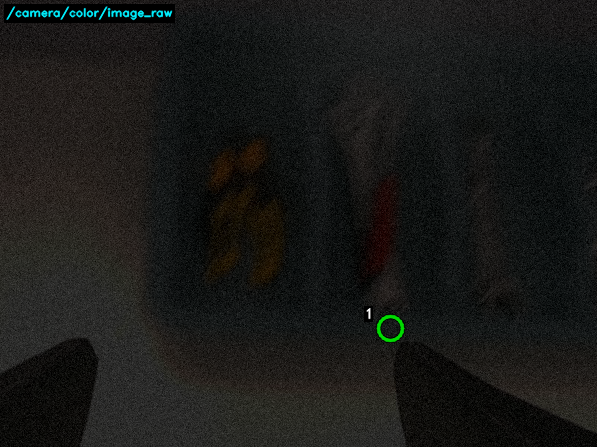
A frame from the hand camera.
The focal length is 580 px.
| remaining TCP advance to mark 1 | 171 mm |
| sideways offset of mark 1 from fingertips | Right by 98 mm |
